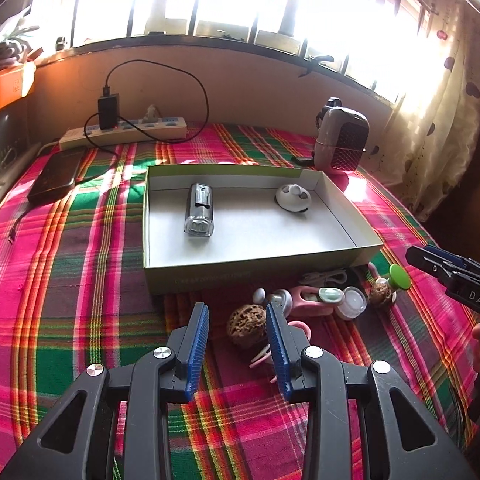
- Of the two, the white power strip and the wrinkled brown nut near x=245, y=327, which one is farther back?
(A) the wrinkled brown nut
(B) the white power strip
- (B)
- How far does the camera sit from the white round gadget near x=292, y=197?
(A) 35.0 in
(B) 15.8 in
(C) 23.5 in
(D) 10.6 in
- (D)
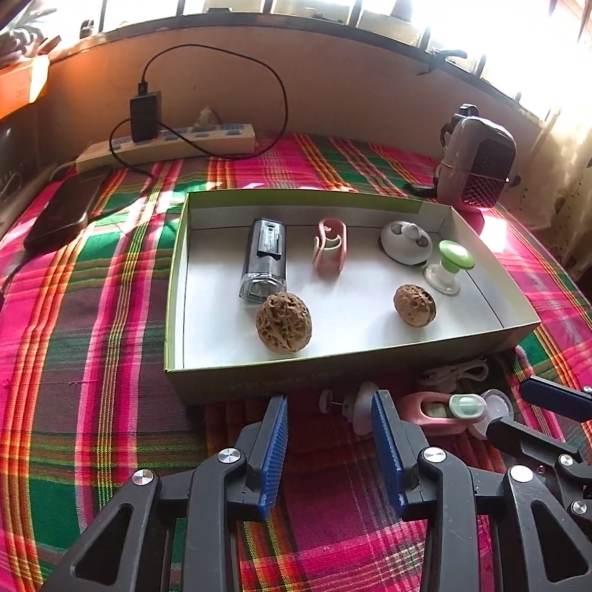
- How far does the camera sit from the white round gadget near x=405, y=242?
(A) 9.0 in
(B) 5.6 in
(C) 3.5 in
- (A)
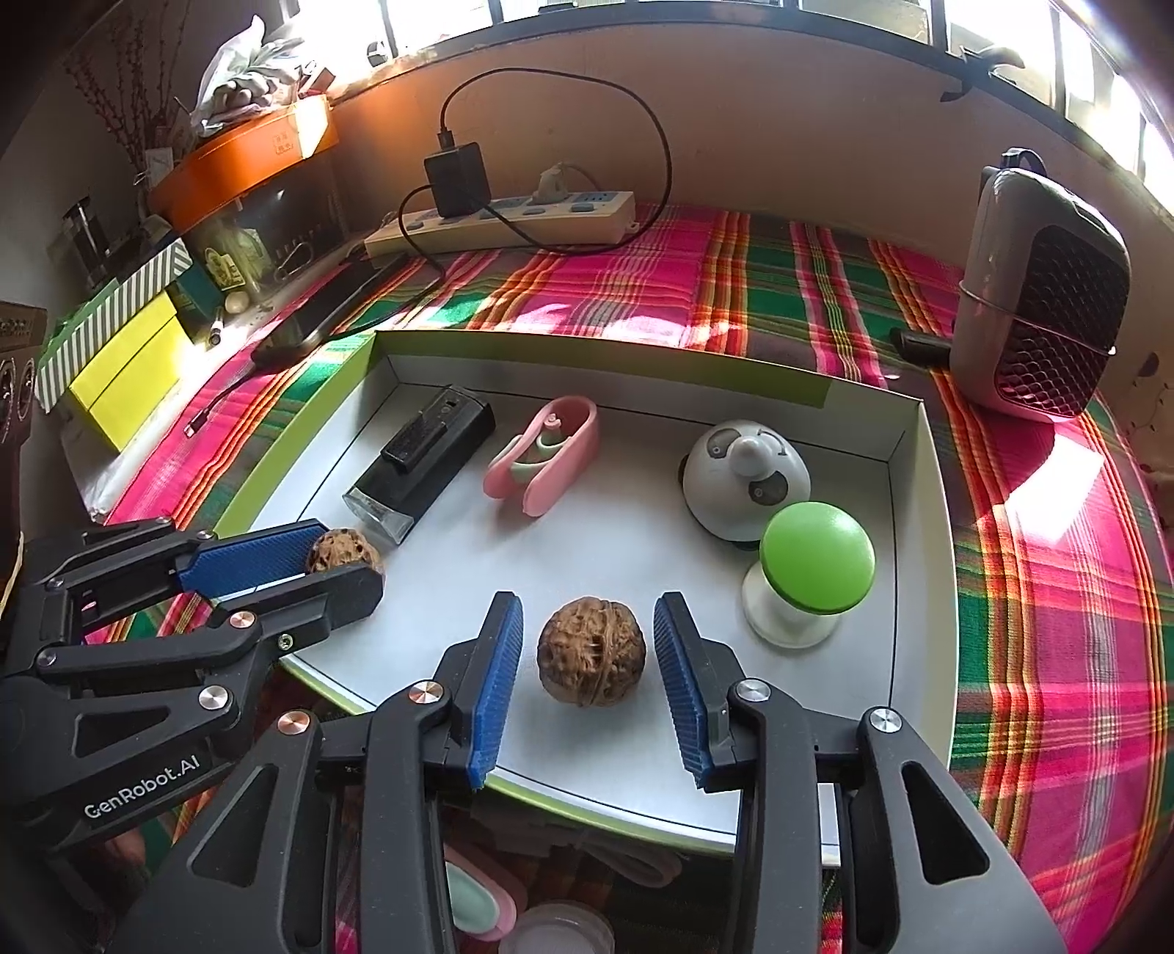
- How far does the camera sit from the pink clip near x=556, y=448?
(A) 1.9 in
(B) 3.5 in
(C) 6.3 in
- (C)
